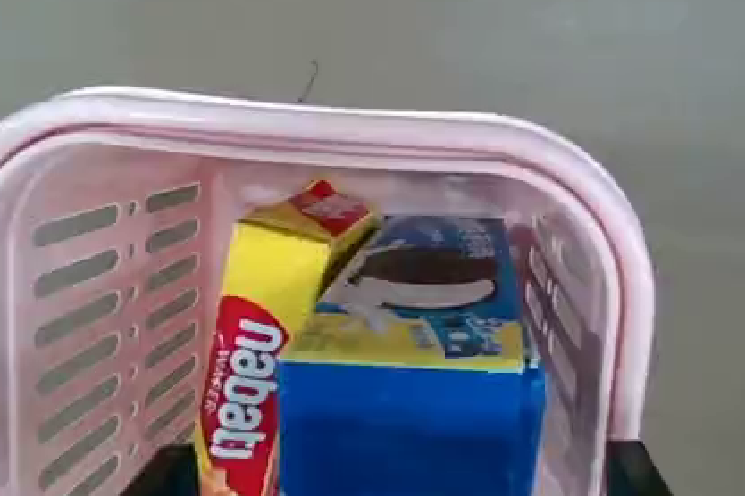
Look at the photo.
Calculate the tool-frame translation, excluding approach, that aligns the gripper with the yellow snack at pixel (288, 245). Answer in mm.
To line the gripper up with the yellow snack at pixel (288, 245) in its own frame, it should move 49 mm to the left and 29 mm up.
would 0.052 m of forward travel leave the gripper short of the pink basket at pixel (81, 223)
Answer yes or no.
yes
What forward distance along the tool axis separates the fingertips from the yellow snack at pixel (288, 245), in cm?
9.8 cm ahead.
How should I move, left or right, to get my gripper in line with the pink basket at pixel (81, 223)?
My answer: left.
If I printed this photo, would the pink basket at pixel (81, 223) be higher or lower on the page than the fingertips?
In the photo, the pink basket at pixel (81, 223) appears higher than the fingertips.
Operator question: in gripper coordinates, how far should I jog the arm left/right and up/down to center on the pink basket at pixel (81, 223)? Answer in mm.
In gripper coordinates, pointing the fingers straight at the pink basket at pixel (81, 223) calls for a shift of 116 mm to the left and 39 mm up.
